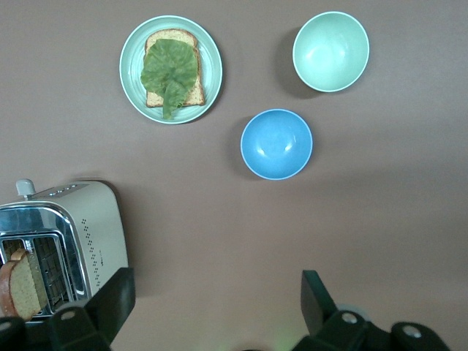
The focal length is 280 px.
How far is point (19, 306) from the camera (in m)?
0.448
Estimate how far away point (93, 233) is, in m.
0.503
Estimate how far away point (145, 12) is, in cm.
54.5
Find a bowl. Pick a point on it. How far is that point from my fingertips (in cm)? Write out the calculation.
Where the fingertips would meet: at (218, 285), depth ≈ 16.4 cm
Bowl: at (330, 47), depth ≈ 53.9 cm
Ahead = object depth − fingertip depth = 53.9 − 16.4 = 37.5 cm
Right of the fingertips ≈ 19.1 cm
Down from the fingertips ≈ -31.3 cm
Total distance = √(ahead² + right² + down²) = √(37.5² + 19.1² + (-31.3)²) = 52.4 cm
